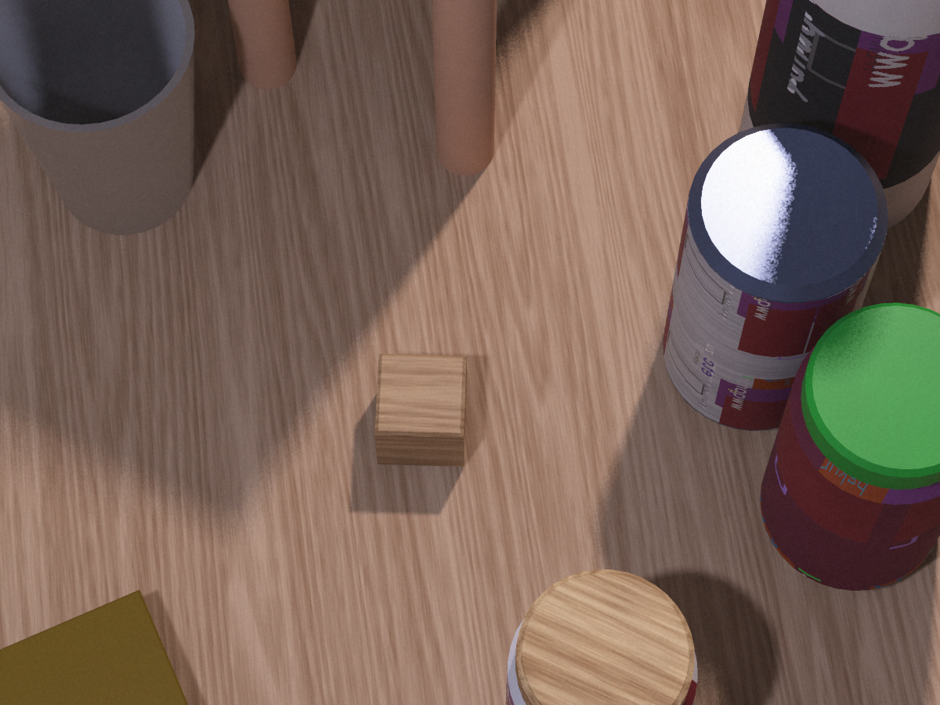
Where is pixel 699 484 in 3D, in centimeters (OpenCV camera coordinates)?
(8.4, 4.8, 88.1)

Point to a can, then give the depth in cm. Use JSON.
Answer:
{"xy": [768, 267], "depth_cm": 78.1}

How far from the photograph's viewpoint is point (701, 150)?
93.6cm

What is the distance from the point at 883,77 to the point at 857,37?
24 millimetres

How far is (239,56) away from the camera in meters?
0.93

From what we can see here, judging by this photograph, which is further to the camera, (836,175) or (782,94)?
(782,94)

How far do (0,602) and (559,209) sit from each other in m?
0.26

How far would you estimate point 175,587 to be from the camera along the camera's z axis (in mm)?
866

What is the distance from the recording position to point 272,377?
89.8 centimetres

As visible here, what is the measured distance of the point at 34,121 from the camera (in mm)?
824

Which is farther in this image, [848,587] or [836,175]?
[848,587]

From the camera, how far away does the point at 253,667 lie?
0.85 meters

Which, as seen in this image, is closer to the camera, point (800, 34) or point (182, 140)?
point (800, 34)

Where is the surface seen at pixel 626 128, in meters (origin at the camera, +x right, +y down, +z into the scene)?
(0.061, -0.087, 0.940)

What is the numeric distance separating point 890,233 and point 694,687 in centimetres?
23.4

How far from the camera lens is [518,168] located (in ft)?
3.06

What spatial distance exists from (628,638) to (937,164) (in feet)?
0.90

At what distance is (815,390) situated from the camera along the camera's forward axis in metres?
0.77

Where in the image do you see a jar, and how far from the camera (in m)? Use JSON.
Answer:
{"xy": [860, 451], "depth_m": 0.761}
